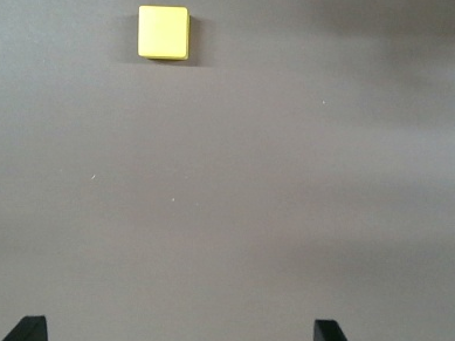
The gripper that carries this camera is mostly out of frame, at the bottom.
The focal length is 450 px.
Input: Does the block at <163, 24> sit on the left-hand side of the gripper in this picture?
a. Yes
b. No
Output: a.
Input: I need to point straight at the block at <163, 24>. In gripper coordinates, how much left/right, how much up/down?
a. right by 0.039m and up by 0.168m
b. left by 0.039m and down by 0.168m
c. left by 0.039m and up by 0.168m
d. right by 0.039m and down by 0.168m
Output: c.
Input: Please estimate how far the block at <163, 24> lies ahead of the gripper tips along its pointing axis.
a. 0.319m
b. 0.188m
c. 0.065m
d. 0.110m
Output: a.
